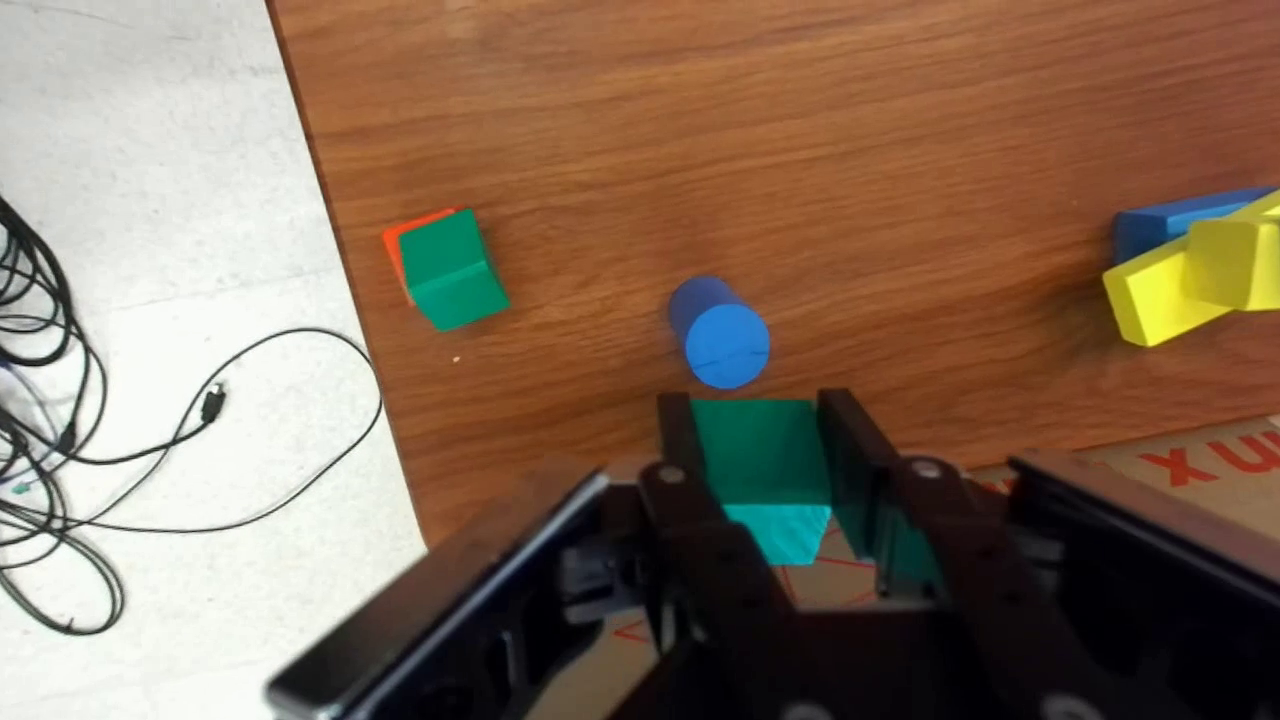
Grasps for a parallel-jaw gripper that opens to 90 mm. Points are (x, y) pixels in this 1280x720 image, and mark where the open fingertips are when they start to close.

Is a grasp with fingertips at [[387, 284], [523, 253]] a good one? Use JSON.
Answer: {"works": true}

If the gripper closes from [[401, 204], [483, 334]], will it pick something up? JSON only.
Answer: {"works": true}

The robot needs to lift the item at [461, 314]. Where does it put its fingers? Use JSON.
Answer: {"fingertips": [[381, 291], [528, 241]]}

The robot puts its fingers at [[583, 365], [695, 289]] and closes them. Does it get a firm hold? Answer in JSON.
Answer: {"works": false, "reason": "finger_hits_object"}

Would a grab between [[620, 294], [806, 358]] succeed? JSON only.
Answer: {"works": true}

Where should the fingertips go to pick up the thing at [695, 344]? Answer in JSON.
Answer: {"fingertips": [[656, 362], [770, 286]]}

